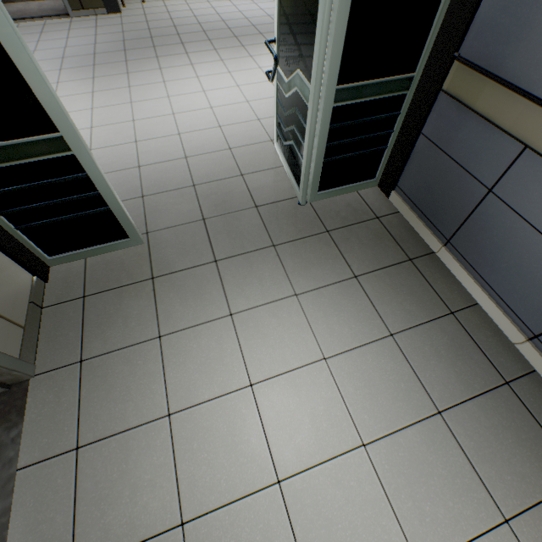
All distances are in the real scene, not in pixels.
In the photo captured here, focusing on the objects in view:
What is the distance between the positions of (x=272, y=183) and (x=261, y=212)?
423 millimetres

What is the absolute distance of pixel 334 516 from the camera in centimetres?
134

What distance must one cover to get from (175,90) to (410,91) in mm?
3317

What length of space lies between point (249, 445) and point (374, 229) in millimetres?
1911

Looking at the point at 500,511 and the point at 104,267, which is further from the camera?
the point at 104,267

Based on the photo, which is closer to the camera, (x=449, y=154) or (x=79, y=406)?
(x=79, y=406)

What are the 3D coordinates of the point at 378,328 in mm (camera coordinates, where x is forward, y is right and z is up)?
(1881, 744, -397)

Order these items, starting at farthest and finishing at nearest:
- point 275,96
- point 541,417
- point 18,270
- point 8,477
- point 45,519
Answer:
point 275,96
point 18,270
point 541,417
point 8,477
point 45,519

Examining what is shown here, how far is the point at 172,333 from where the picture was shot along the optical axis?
187cm

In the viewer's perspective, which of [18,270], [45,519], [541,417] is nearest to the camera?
[45,519]

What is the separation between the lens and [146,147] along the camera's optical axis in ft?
10.2

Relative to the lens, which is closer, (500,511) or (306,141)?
(500,511)

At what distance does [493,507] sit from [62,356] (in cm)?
259

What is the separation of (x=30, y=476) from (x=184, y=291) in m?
1.27

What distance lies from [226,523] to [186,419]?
52cm

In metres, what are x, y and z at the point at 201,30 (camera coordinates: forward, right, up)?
(5.30, -1.37, 4.70)

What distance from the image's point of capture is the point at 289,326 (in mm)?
1891

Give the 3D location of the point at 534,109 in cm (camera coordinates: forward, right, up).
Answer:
(134, 130, 80)

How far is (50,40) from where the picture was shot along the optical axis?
505 cm

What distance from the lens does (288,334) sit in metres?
1.86

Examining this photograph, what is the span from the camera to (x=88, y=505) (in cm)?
136

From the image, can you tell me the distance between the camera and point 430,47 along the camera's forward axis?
178 centimetres

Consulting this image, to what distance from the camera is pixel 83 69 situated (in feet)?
14.1
